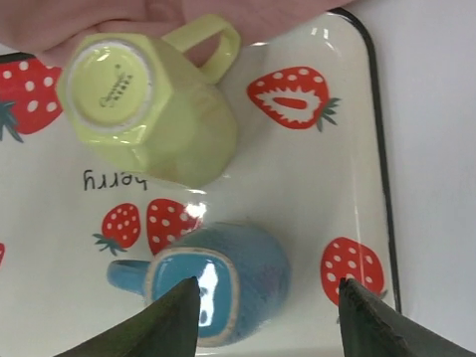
Prompt: Suppose the yellow-green mug seen at x=151, y=107 gets packed so it sits right over the blue mug seen at x=251, y=271. In the photo, does the yellow-green mug seen at x=151, y=107 move right or left?
Response: Right

Prompt: A tray lid slides in from the camera's right side. Which is hidden last: the blue mug seen at x=251, y=271 or the yellow-green mug seen at x=151, y=107?
Response: The yellow-green mug

